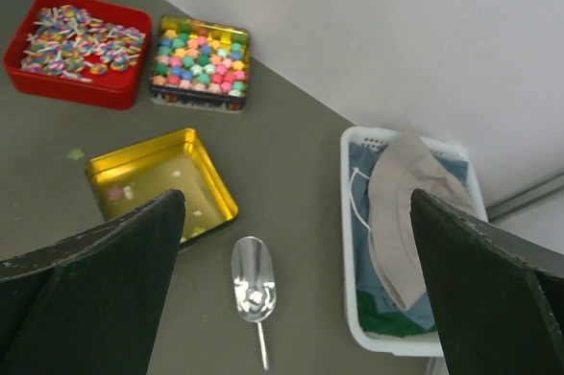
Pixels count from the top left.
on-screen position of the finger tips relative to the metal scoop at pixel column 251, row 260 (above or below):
Above
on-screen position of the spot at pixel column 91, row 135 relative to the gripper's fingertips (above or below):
Above
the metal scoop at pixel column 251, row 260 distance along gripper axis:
0.14 m
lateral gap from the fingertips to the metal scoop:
Left by 0.08 m
